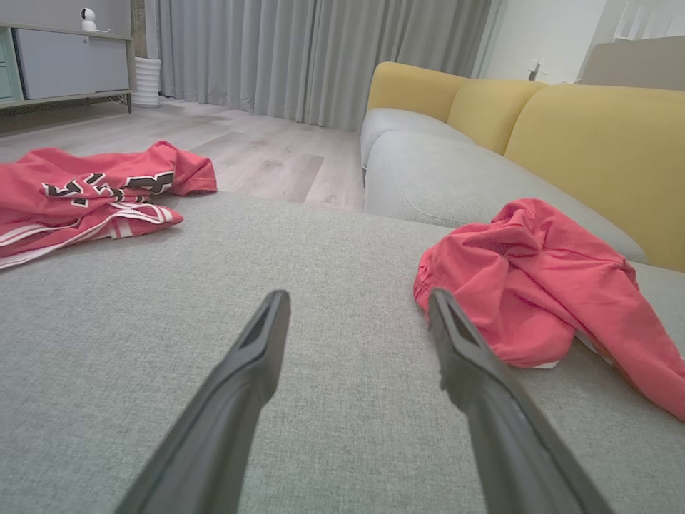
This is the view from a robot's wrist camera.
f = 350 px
1. How far is the spot at pixel (133, 26) from where the picture was taken? (Unit: feet) Just the number.
9.3
2. Which is closer: the spot at pixel (253, 91), the spot at pixel (416, 96)?
spot at pixel (416, 96)
3. In the actual world, the spot at pixel (253, 91) is how far from the spot at pixel (536, 124)? (Unit: feet) Just the number.
9.9
4. Determine the distance from the spot at pixel (639, 46) to the spot at pixel (133, 26). (Unit: feet) Just the number.
11.1
5. Tell me if the spot at pixel (163, 111) is beyond 20 feet from the camera. Return a boolean.
False
6. Distance between the spot at pixel (631, 63) and the spot at pixel (163, 111) please
(Unit: feet) Just the number.
10.2
7. How far back from the lens is the spot at pixel (536, 124)? (Unit: feet) Just the number.
4.6
